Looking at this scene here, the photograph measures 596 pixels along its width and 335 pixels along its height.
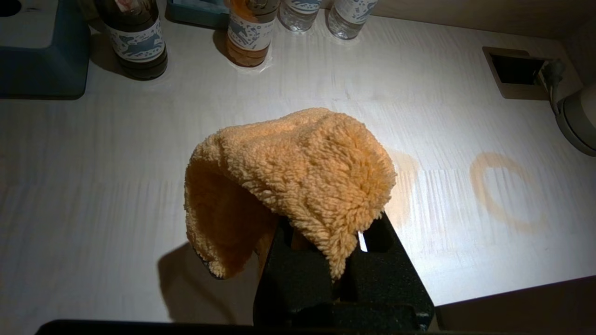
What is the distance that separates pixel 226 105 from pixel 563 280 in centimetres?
61.0

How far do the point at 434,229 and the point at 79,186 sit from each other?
484mm

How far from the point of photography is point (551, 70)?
65.4cm

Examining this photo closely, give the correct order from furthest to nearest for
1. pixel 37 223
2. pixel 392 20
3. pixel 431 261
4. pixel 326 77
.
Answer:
1. pixel 392 20
2. pixel 326 77
3. pixel 431 261
4. pixel 37 223

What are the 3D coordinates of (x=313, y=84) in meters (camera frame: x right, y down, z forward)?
(0.024, -0.141, 0.497)

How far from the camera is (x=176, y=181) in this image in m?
0.385

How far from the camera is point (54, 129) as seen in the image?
1.214ft

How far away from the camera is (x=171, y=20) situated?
46.9 centimetres

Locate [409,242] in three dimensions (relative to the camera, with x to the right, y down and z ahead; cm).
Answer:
(16.4, 10.5, 44.2)

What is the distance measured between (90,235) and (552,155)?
0.790m

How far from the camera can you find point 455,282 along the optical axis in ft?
1.438

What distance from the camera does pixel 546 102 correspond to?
2.116 feet

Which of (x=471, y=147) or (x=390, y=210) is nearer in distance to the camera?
(x=390, y=210)

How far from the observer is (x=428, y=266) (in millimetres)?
436

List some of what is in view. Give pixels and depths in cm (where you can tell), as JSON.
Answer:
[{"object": "blue box", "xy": [41, 51], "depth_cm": 31.0}, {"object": "cloth", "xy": [288, 172]}]

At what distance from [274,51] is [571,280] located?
2.040 ft

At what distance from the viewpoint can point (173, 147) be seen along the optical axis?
0.400 meters

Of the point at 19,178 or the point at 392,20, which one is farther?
the point at 392,20
